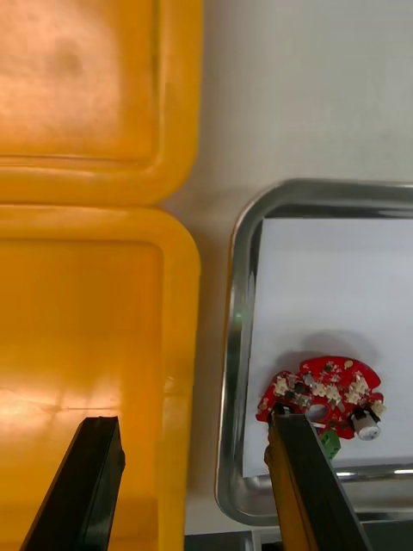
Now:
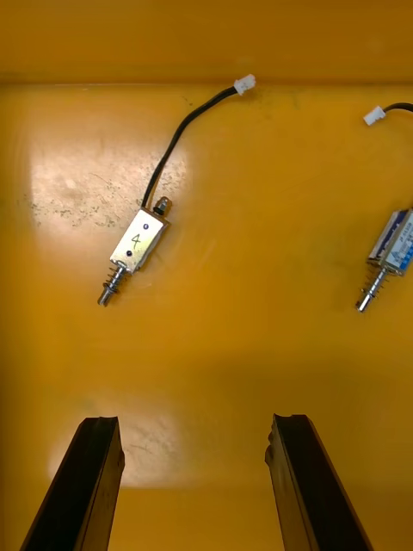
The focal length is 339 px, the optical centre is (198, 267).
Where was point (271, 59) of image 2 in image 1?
out of view
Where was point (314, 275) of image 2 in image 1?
out of view
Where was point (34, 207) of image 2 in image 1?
out of view
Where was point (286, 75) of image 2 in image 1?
out of view
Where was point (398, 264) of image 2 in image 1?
out of view
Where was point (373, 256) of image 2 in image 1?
out of view
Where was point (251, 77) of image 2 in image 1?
out of view
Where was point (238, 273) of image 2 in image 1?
out of view
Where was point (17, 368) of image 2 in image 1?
out of view
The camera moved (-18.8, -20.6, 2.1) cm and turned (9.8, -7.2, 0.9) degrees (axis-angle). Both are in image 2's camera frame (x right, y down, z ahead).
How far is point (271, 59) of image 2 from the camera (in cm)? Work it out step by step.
Same point in image 1: out of view, so can't triangulate
Depth by eye ~ 14.4 cm
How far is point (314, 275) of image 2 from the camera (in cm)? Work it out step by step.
Same point in image 1: out of view, so can't triangulate
Depth by eye ~ 17.4 cm
